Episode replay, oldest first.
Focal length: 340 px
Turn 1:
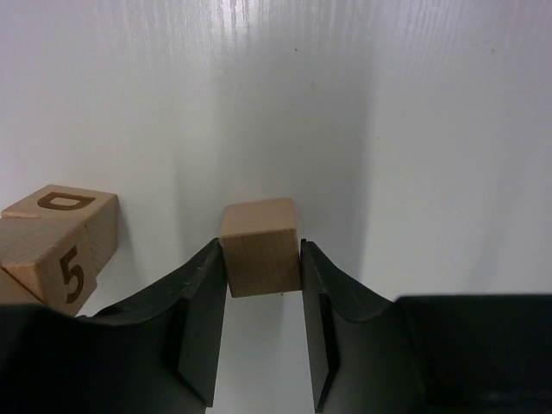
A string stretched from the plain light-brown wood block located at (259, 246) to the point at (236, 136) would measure 46 millimeters.
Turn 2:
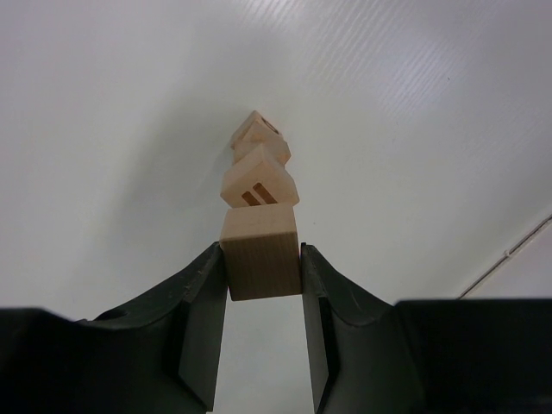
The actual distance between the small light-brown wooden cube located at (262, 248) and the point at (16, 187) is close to 265 millimeters.
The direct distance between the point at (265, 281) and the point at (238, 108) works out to 171 millimeters.
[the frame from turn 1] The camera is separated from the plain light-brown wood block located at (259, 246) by 130 millimeters.
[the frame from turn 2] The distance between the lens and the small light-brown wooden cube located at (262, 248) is 132 millimeters.
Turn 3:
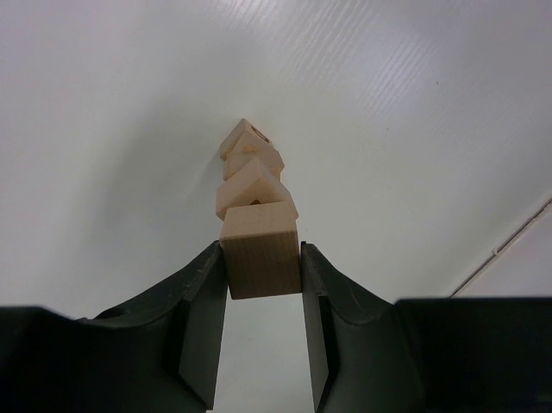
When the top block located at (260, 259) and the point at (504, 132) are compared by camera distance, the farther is the point at (504, 132).
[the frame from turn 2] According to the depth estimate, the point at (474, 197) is 321 millimeters from the camera.
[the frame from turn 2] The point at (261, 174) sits 168 millimeters from the camera.
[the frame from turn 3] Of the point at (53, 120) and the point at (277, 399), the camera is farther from the point at (277, 399).
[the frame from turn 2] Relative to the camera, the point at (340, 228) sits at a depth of 326 millimeters.
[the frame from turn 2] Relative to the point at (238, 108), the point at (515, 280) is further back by 90 millimeters.
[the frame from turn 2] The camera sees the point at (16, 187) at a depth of 283 millimeters.
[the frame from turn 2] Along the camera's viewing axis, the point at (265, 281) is 138 millimeters out.
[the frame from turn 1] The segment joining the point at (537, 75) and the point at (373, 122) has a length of 66 millimeters.
